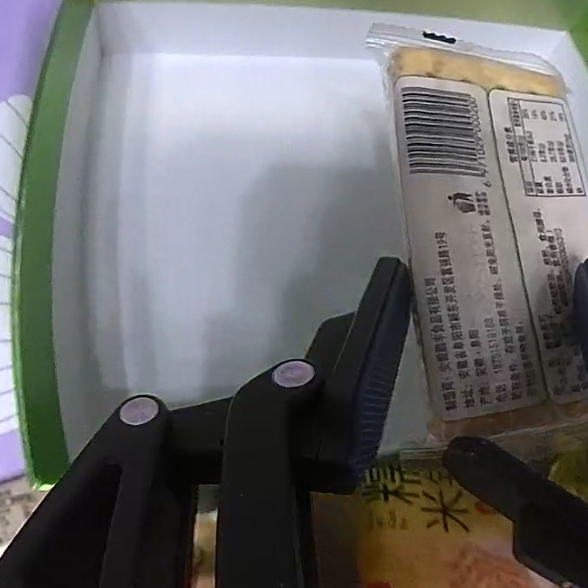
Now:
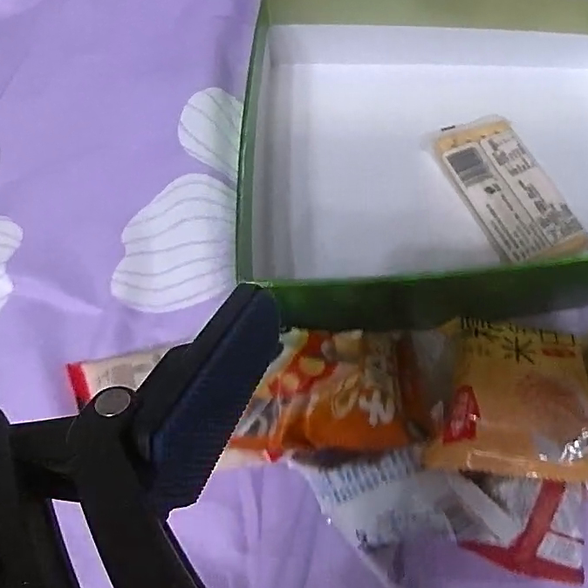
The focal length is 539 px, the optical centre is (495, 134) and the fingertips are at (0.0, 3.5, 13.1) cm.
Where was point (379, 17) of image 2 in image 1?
out of view
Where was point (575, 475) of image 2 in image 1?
out of view
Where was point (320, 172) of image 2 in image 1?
[162, 219]
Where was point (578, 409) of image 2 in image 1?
out of view
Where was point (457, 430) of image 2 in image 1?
out of view
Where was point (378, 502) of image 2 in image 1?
out of view
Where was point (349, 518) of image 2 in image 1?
out of view
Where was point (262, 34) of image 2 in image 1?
[77, 18]
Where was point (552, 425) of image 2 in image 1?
out of view
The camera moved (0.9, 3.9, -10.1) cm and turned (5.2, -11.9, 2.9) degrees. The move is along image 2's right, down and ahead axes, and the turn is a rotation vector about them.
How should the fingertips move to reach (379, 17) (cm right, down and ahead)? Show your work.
In image 1: out of view, so can't triangulate
Estimated depth: about 34.6 cm
Right of the camera: about -7.8 cm
Down from the camera: about -7.7 cm
Offset = (right, down, depth) - fingertips = (-7.8, -7.7, 34.6) - (0.0, 3.5, 13.1) = (-7.8, -11.2, 21.5) cm
Between the fingers? no
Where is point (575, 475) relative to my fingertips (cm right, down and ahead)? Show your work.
In image 1: out of view, so can't triangulate
Estimated depth: about 19.4 cm
Right of the camera: about 3.4 cm
Down from the camera: about 14.5 cm
Offset = (right, down, depth) - fingertips = (3.4, 14.5, 19.4) - (0.0, 3.5, 13.1) = (3.4, 11.0, 6.3) cm
Between the fingers? no
